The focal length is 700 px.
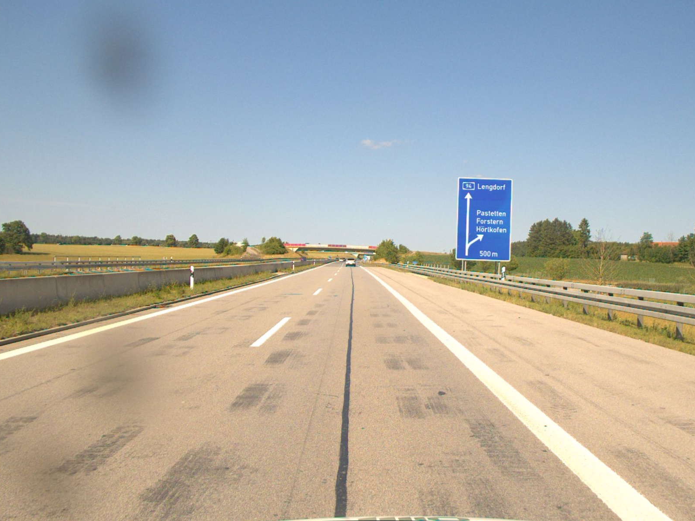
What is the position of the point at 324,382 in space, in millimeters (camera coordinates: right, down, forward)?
(-289, 1470, 8876)

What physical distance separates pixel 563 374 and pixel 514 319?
365 inches

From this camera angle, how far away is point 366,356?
11338mm

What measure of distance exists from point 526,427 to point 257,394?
3235 mm

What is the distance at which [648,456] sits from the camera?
18.1 feet

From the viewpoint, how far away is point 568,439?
6256mm

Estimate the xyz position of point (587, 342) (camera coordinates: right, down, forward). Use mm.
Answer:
(4660, 1510, 13421)

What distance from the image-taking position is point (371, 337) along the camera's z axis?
46.4 ft

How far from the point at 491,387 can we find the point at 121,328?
997cm

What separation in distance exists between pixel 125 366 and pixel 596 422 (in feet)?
22.1

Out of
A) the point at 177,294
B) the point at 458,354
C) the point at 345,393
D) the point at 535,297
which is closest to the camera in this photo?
the point at 345,393

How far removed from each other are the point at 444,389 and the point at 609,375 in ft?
8.39

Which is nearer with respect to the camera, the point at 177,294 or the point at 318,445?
the point at 318,445

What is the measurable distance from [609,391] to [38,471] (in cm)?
624

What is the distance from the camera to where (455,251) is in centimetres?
4947

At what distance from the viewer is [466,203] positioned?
163 ft

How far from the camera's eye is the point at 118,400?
790 cm

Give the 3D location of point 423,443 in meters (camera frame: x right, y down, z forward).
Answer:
(0.65, 1.50, 5.99)

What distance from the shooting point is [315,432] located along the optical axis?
6391 mm

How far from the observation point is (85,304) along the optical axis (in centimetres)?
1989

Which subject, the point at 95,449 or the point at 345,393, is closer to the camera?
the point at 95,449

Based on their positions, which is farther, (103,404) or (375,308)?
(375,308)

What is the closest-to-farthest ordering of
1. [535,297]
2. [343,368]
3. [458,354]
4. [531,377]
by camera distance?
[531,377] → [343,368] → [458,354] → [535,297]
